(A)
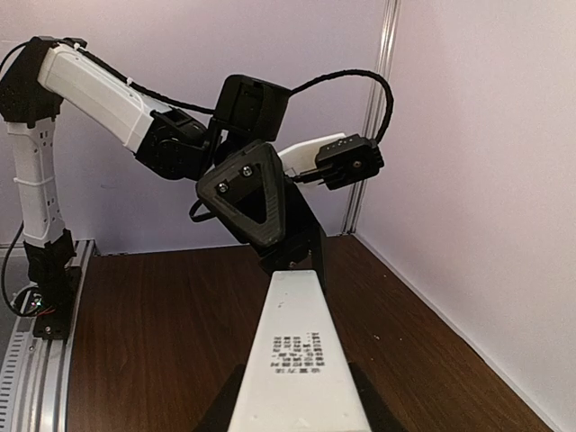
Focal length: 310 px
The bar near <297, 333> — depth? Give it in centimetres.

9.5

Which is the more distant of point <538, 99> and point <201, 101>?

point <201, 101>

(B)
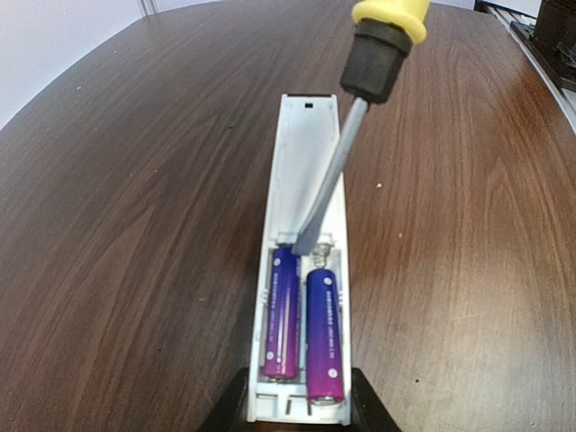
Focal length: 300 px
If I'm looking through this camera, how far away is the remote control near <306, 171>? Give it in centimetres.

12.0

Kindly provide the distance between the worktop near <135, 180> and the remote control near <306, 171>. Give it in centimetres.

11.7

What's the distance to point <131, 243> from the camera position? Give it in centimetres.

14.2

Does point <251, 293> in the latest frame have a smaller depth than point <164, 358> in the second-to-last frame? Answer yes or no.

yes

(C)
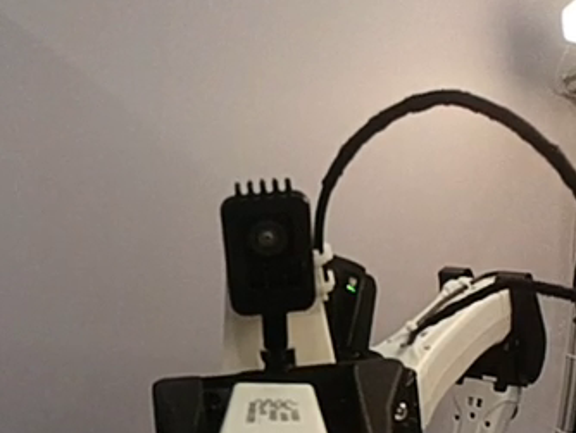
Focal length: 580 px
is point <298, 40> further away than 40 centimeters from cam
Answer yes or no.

yes

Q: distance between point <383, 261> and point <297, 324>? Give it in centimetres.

51.4

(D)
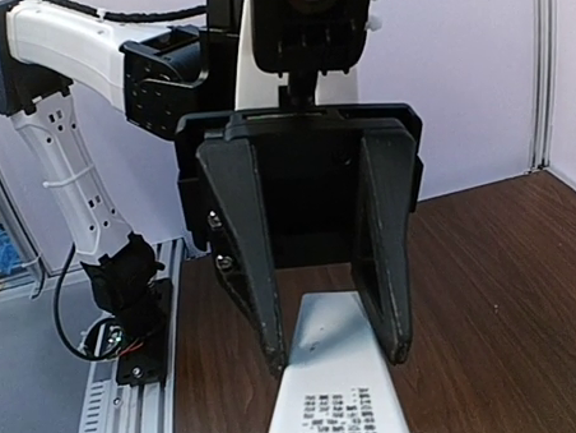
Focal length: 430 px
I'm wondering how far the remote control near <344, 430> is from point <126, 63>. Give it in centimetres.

26.3

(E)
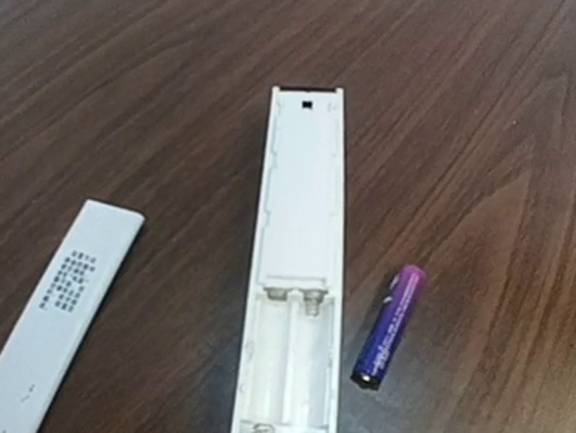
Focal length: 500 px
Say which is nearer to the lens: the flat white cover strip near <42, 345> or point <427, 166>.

flat white cover strip near <42, 345>

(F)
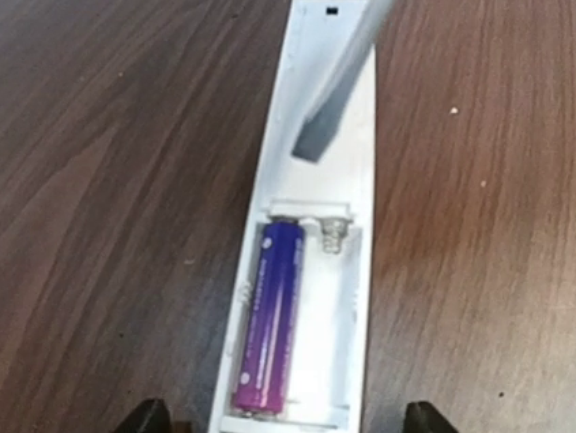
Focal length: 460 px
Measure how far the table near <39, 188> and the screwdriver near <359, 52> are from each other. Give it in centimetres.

12.9

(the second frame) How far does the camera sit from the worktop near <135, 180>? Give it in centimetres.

17.1

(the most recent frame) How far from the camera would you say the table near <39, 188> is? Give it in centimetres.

14.9

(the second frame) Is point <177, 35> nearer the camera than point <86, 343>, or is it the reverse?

point <86, 343>

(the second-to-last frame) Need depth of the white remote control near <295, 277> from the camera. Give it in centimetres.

15.8

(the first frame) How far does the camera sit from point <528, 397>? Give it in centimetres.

37.4

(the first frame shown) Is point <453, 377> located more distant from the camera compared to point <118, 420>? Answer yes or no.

yes

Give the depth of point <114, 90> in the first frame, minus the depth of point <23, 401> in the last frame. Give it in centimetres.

16.5

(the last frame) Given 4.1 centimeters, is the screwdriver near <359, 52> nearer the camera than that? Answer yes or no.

no

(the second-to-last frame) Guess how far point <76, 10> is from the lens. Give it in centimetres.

29.8

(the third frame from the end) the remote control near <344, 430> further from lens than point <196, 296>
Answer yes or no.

no

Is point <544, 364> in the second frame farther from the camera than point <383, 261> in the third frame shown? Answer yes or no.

no

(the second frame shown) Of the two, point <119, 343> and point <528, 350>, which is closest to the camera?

point <528, 350>

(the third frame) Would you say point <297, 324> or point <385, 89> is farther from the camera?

point <385, 89>

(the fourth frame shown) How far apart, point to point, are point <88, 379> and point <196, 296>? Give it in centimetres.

20.2

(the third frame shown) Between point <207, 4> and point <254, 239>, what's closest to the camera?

point <254, 239>

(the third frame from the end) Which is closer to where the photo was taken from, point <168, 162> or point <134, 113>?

point <134, 113>

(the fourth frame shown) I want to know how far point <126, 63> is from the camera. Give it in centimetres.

26.2

